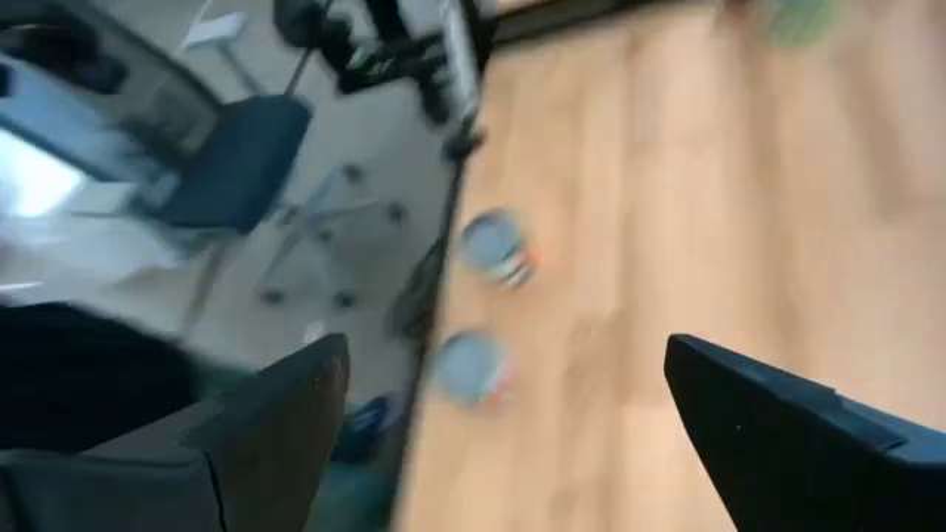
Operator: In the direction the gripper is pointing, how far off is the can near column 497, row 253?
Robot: 13.7 in
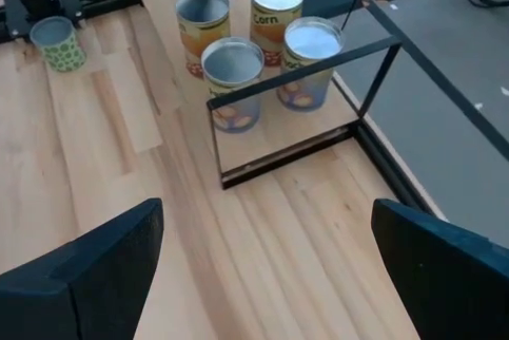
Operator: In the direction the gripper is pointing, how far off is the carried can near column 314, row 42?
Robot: 12.2 in
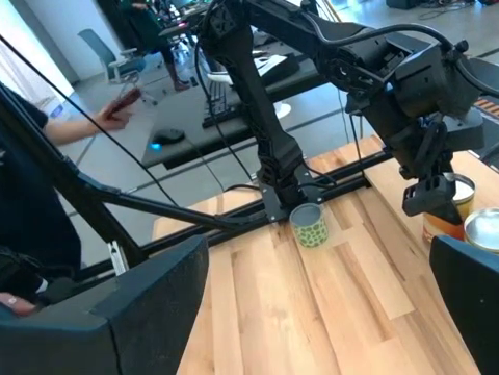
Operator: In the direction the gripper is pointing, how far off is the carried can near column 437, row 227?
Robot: 13.5 in
